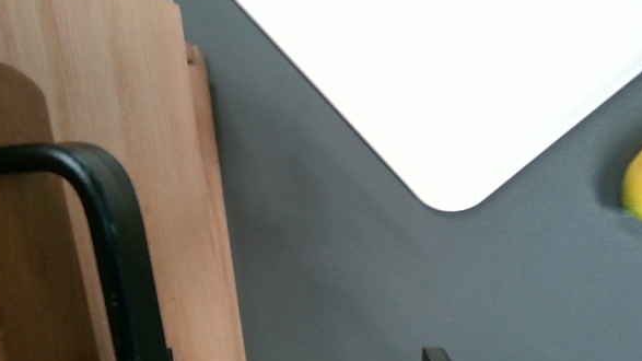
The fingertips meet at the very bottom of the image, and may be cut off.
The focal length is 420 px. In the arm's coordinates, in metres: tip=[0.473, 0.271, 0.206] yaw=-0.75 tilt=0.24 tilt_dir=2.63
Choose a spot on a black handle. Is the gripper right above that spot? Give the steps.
Black handle: at (129, 265)
Where the gripper would land: (371, 223)
Error right in the picture ≈ -0.028 m
Error up in the picture ≈ 0.048 m (measured parallel to the ground, though from here the point appears below the landing spot)
Picture right, in the arm's axes = (cos(yaw), sin(yaw)) = (cos(-0.75), sin(-0.75)) = (0.732, -0.682)
Picture up, in the arm's axes = (-sin(yaw), cos(yaw)) = (0.682, 0.732)
Move = error right × picture right + error up × picture up = -0.028 × (0.732, -0.682) + 0.048 × (0.682, 0.732) = (0.012, 0.054) m
Target = tip + move = (0.473, 0.271) + (0.012, 0.054) = (0.485, 0.325) m
Distance to move = √(0.012² + 0.054²) = 0.055 m
Lined up (within 0.02 m)? 0.055 ≥ 0.02, so no
